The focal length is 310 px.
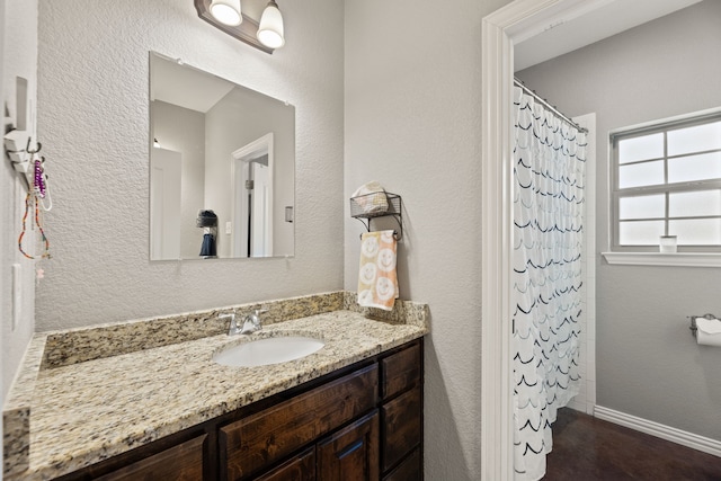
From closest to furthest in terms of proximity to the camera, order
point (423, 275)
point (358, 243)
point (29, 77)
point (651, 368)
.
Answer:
point (29, 77), point (423, 275), point (358, 243), point (651, 368)

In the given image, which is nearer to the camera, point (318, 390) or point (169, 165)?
point (318, 390)

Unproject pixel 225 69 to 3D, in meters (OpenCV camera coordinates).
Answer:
(-0.59, -0.75, 1.37)

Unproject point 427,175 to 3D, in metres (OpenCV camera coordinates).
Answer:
(0.31, -0.30, 1.43)

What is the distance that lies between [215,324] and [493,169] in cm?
126

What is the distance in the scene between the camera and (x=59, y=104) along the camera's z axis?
3.21 feet

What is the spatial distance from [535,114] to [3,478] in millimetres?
2265

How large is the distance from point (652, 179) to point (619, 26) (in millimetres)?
1068

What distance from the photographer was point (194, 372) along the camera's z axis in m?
0.90

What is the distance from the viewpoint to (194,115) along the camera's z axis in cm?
130

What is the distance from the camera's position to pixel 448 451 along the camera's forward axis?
1.34 metres

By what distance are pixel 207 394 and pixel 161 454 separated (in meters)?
0.14

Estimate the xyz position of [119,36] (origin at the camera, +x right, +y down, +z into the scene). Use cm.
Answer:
(-84, -71, 109)

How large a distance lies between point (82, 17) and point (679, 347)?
11.0 ft

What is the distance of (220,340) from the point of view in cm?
120

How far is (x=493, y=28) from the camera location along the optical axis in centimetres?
122

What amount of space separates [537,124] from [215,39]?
5.54ft

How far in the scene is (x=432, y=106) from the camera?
142 centimetres

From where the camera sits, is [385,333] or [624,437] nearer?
[385,333]

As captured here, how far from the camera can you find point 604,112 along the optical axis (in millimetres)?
2256

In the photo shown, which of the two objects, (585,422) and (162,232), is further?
(585,422)

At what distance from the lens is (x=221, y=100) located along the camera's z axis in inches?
53.5

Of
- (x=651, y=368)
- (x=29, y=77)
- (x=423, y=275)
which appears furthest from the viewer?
(x=651, y=368)
